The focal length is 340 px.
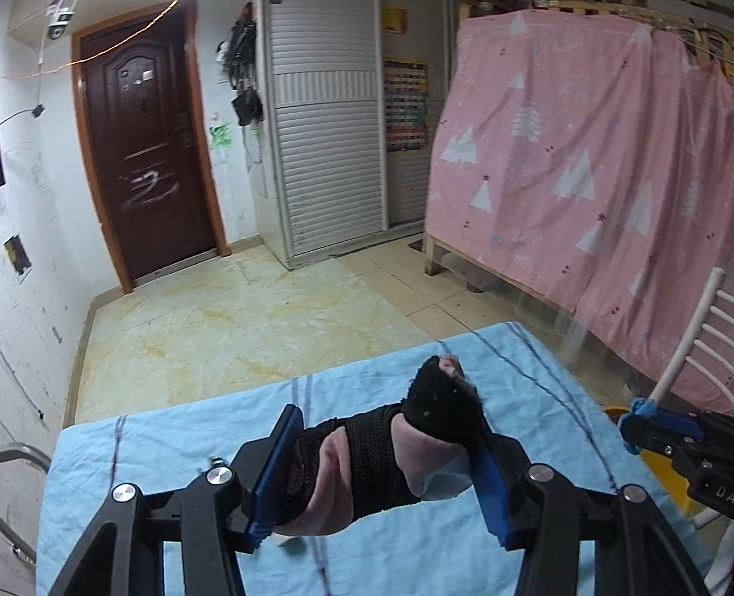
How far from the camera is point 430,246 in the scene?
1908 millimetres

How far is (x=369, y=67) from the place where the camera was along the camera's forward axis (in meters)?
1.754

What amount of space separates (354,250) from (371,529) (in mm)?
2201

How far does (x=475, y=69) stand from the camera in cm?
134.6

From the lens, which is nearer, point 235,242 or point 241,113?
point 241,113

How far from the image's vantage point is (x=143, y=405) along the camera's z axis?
1.225m

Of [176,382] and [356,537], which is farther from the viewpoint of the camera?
[176,382]

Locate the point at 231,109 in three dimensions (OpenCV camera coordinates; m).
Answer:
(-0.948, -1.329, 1.960)

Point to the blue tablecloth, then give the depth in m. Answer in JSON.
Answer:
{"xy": [432, 573], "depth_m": 0.167}

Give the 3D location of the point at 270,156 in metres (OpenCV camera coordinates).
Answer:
(-0.546, -0.810, 1.750)

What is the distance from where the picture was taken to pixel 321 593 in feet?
0.516

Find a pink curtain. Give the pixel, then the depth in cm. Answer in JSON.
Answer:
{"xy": [625, 171], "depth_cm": 92.4}

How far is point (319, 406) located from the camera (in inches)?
11.85

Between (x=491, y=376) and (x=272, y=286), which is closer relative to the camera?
(x=491, y=376)

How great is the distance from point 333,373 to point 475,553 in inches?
8.59

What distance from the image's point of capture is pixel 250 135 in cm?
189.2

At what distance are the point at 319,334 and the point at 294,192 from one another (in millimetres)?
898

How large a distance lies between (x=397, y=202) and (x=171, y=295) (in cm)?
171.9

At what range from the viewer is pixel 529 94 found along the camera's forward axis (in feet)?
3.836
